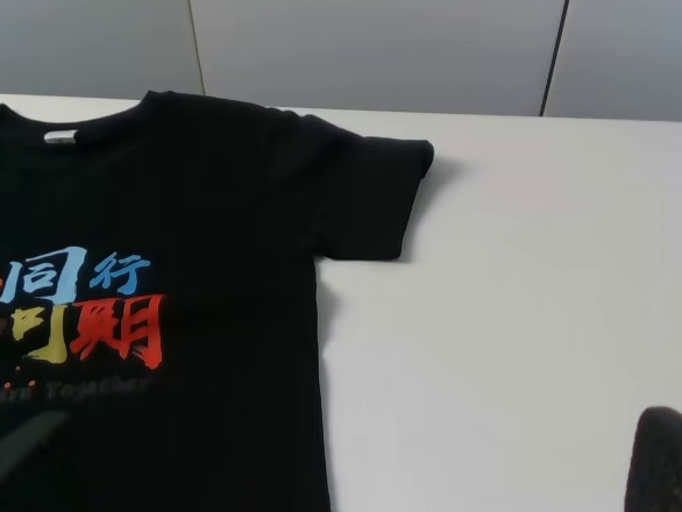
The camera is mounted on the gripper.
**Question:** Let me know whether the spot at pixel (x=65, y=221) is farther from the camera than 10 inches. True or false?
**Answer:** true

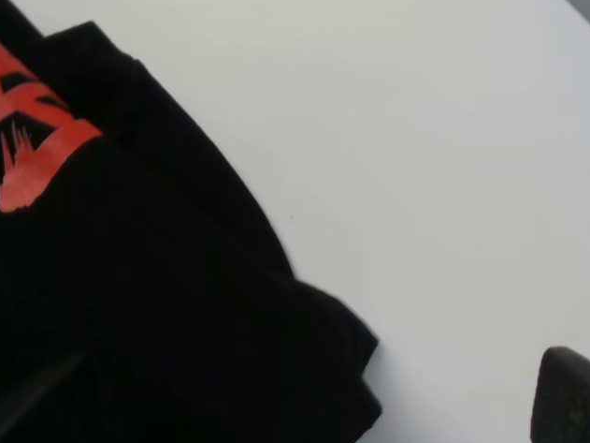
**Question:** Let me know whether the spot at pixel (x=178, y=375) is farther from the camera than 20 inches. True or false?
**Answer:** false

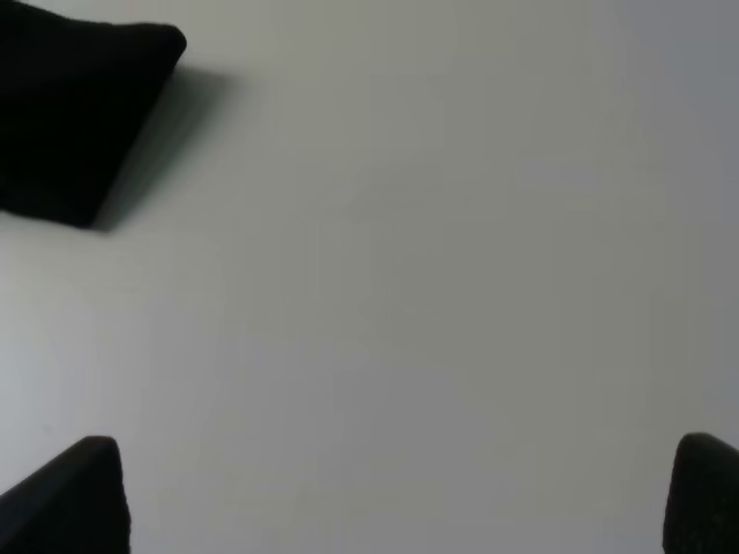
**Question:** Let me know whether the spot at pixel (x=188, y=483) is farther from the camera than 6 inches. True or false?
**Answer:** true

